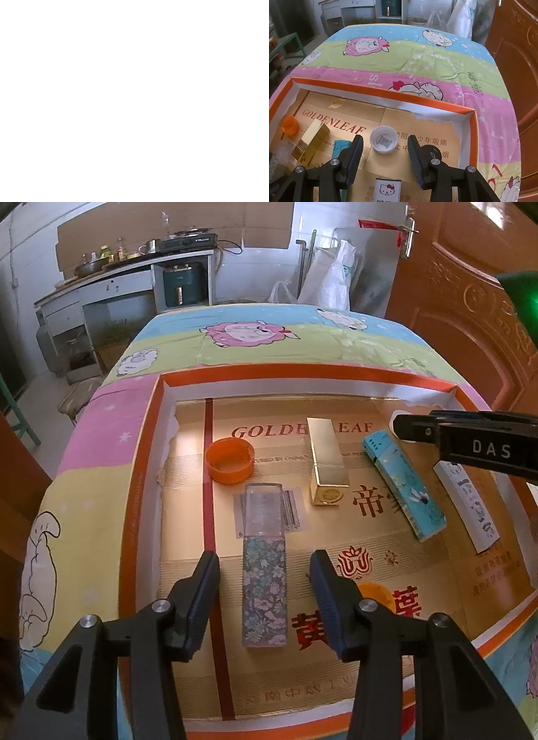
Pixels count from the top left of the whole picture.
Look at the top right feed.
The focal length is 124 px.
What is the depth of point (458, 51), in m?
0.255
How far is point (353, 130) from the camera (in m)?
0.149
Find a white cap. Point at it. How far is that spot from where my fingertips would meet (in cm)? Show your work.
Where the fingertips would meet: pixel (387, 140), depth: about 12.9 cm
White cap: pixel (384, 141), depth: about 13.4 cm
Forward = object depth - fingertip depth = 13.4 - 12.9 = 0.5 cm
Right of the fingertips: about -0.4 cm
Down from the fingertips: about 0.3 cm
Straight-line distance = sqrt(forward^2 + right^2 + down^2) = sqrt(0.5^2 + (-0.4)^2 + 0.3^2) = 0.7 cm
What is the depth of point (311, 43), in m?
1.881
